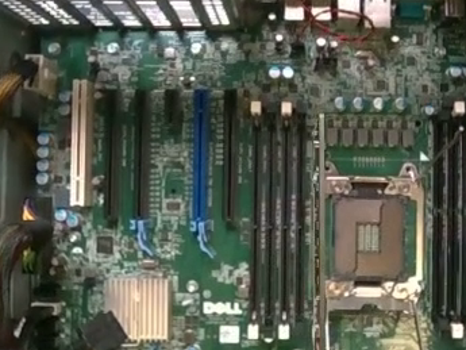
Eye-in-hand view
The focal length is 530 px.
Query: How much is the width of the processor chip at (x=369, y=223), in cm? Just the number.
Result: 4.8
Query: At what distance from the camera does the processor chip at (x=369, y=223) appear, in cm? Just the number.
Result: 36.8
